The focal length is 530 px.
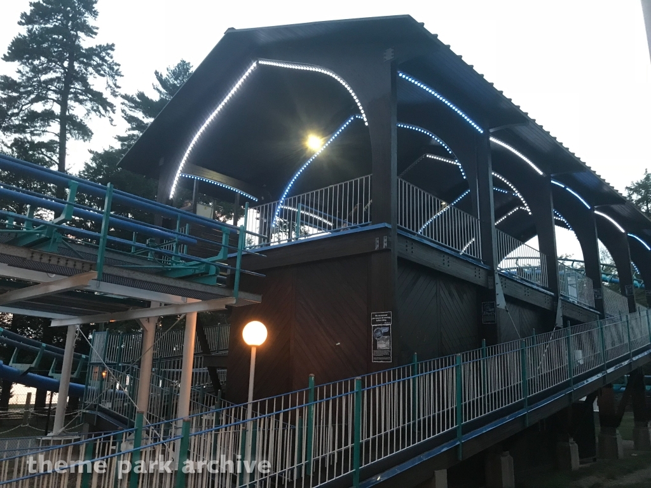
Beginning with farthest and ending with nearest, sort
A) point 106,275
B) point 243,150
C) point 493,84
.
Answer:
1. point 243,150
2. point 493,84
3. point 106,275

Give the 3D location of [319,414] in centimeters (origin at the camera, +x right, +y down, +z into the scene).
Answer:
(-11, 305, 945)

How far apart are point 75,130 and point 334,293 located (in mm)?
25954

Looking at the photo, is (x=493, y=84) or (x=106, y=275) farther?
(x=493, y=84)

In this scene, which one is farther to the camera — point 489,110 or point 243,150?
point 243,150

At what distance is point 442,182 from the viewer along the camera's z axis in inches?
773

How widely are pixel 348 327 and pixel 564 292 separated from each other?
9.61 m

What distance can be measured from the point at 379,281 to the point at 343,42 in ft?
16.6

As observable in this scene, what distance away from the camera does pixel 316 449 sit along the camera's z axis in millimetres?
7027

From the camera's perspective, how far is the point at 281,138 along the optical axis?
15398mm

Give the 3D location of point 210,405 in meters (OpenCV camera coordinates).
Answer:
(-2.73, 3.83, 12.59)

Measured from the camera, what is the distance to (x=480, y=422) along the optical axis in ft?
28.5

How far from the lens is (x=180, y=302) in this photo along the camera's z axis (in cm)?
1012

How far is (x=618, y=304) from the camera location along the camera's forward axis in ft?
68.7

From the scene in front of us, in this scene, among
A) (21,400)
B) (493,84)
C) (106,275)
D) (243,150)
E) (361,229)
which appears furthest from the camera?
(21,400)

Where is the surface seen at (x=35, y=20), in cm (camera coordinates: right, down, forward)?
(-1693, -1310, 3095)

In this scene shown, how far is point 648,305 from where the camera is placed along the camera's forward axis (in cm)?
2147

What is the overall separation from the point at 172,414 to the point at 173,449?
2.70 m

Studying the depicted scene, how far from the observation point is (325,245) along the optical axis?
10625mm

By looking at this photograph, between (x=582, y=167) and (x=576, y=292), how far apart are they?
459 cm

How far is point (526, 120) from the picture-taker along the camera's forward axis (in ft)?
41.8

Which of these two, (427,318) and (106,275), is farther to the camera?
(427,318)

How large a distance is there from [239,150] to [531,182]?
8.72m
